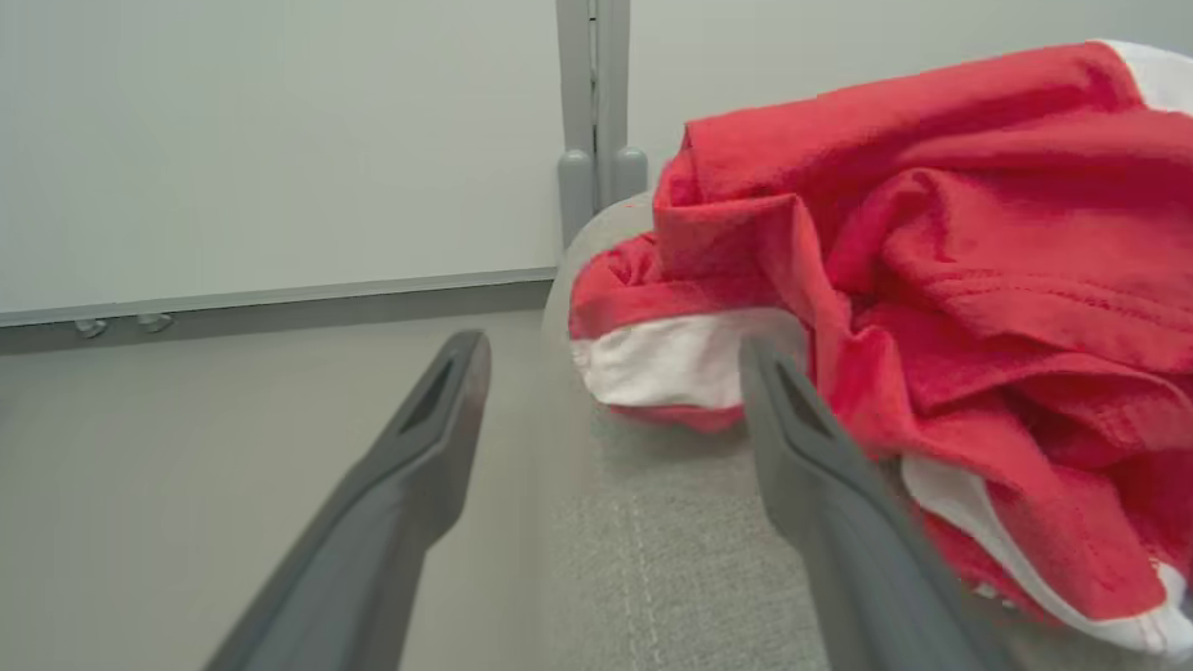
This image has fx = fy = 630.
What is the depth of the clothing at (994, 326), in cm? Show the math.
Physical size ≈ 14.1 cm
Endpoints: (990, 584), (999, 58)
Size in the image = √((999 − 990)² + (584 − 58)²) = 526 px
Depth = focal length × physical size / size in the image = 630 × 14.1 / 526 = 16.9 cm
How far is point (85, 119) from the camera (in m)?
0.654
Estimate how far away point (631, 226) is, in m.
0.386
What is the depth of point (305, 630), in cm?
6.1
